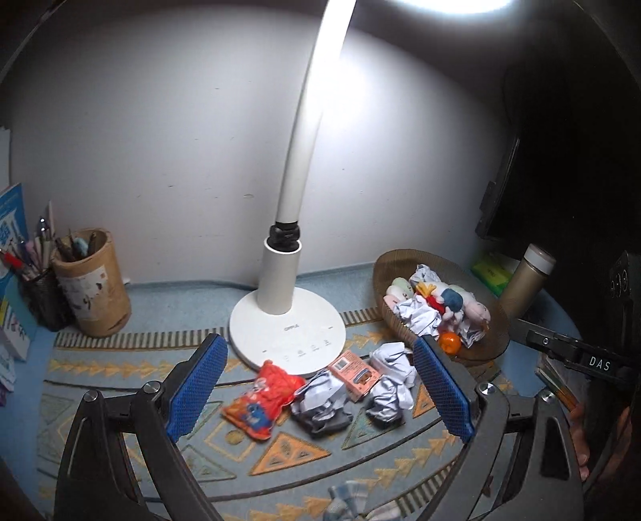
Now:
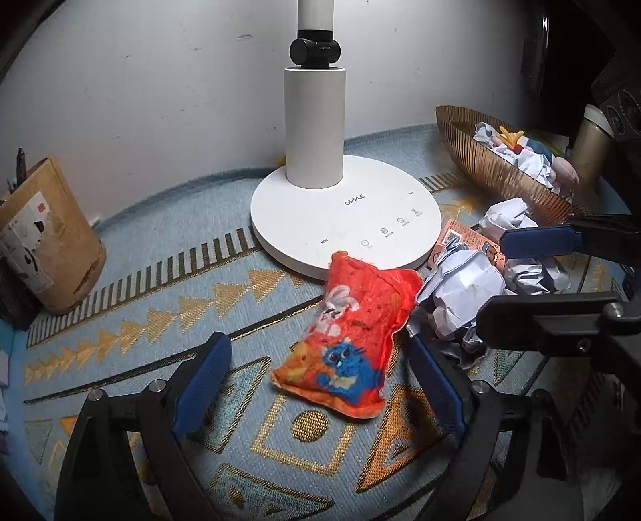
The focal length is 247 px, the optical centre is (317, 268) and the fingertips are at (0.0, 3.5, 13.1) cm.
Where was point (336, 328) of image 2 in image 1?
[255, 396]
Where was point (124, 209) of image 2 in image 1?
[148, 283]
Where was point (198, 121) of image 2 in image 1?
[209, 246]
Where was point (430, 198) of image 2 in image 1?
[342, 332]
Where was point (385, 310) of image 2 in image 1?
[280, 394]
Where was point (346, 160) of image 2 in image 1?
[297, 295]
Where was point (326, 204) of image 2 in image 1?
[273, 327]
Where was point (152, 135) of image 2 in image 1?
[178, 246]
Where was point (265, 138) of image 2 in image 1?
[250, 265]
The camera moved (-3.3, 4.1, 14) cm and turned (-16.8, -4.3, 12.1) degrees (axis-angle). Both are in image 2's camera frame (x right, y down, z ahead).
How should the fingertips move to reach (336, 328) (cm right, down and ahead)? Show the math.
In image 1: (255, 396)
Lens distortion: too large to triangulate
Estimated depth ≈ 11.1 cm
Right of the camera = (x − centre x) × depth ÷ focal length = (336 − 317) × 11.1 ÷ 247 = 0.9 cm
Down from the camera = (y − centre y) × depth ÷ focal length = (328 − 268) × 11.1 ÷ 247 = 2.7 cm
Offset = (right, down, depth) − fingertips = (0.9, 2.7, 11.1) − (0.0, 3.5, 13.1) = (0.9, -0.8, -2.0) cm
Is that point where the fingertips would close? maybe
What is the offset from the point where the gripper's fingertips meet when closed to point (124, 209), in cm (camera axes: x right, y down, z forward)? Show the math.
In image 1: (148, 283)
Lens distortion: too large to triangulate
Estimated depth ≈ 19.7 cm
Right of the camera ≈ -20.4 cm
Down from the camera ≈ -6.2 cm
Offset = (right, down, depth) − fingertips = (-20.4, -6.2, 19.7) − (0.0, 3.5, 13.1) = (-20.4, -9.7, 6.6) cm
Is that point where the fingertips would close? no
